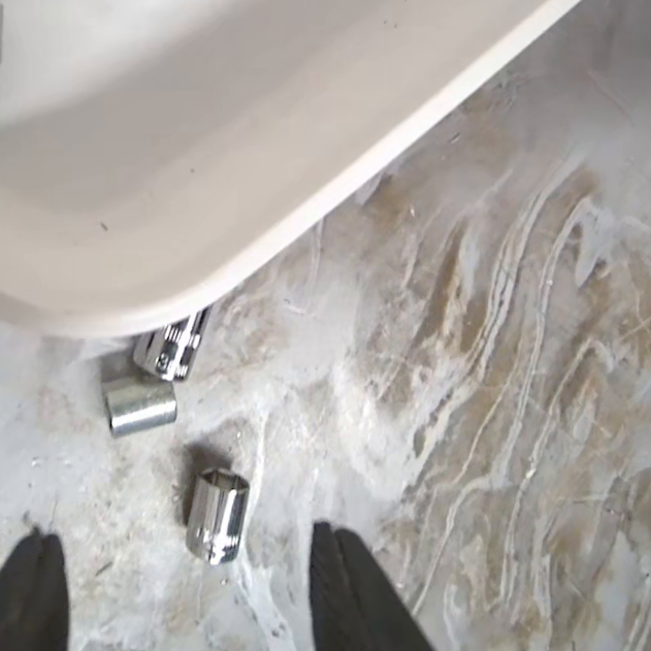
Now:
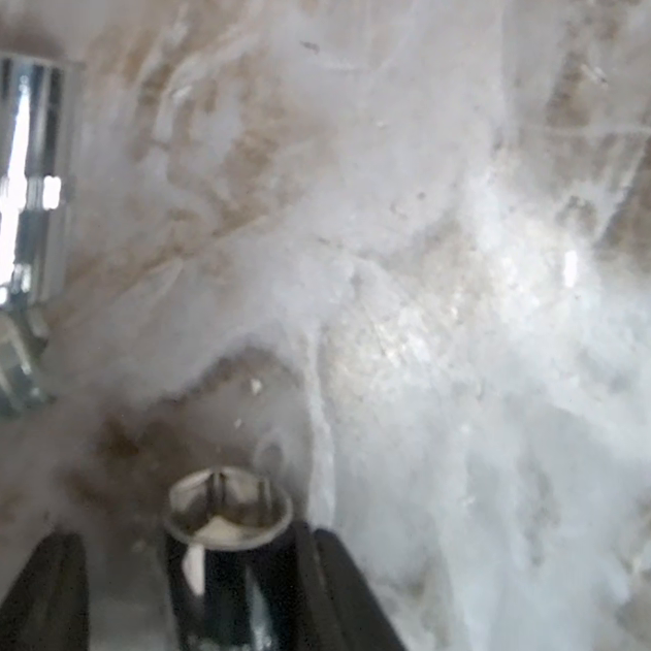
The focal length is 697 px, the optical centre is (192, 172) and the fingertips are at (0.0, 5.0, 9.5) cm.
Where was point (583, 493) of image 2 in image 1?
[357, 509]
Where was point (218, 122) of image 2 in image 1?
[247, 322]
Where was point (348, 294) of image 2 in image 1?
[281, 402]
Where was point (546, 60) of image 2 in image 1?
[369, 325]
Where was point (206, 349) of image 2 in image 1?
[223, 414]
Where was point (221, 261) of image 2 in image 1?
[236, 378]
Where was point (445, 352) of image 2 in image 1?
[314, 435]
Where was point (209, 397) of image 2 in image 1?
[219, 435]
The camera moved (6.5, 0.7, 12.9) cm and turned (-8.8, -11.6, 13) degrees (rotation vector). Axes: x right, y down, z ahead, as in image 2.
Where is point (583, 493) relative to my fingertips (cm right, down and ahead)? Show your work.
In image 1: (357, 509)
Lens distortion: small, but non-square pixels can throw off triangulation
Depth by eye ≈ 10.1 cm
Right of the camera ≈ 5.7 cm
Down from the camera ≈ 4.4 cm
Offset = (right, down, depth) - fingertips = (5.7, 4.4, 10.1) - (0.0, 5.0, 9.5) = (5.7, -0.6, 0.6) cm
Between the fingers? no
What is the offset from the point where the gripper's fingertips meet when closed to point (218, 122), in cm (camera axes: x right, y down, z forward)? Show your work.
In image 1: (247, 322)
Lens distortion: small
With the camera's turn undone = (247, 322) rotated by (8.8, 11.6, -13) degrees = (411, 184)
Parallax in x = 411 - 218 = 193 px
Pixels from centre = 411 - 192 = 219 px
Depth = (focal length × move right - pixels from centre × move ahead) / parallax = (697 × 6.5 - 219 × 12.9) / 193 = (4530.5 - 2825.1) / 193 = 1705.4 / 193 = 8.8 cm
Right of the camera = (x - centre x) × depth / focal length = (218 - 192) × 8.8 / 697 = 0.3 cm
Down from the camera = (y - centre y) × depth / focal length = (122 - 172) × 8.8 / 697 = -0.6 cm
Offset = (right, down, depth) - fingertips = (0.3, -0.6, 8.8) - (0.0, 5.0, 9.5) = (0.3, -5.6, -0.7) cm
Between the fingers? no
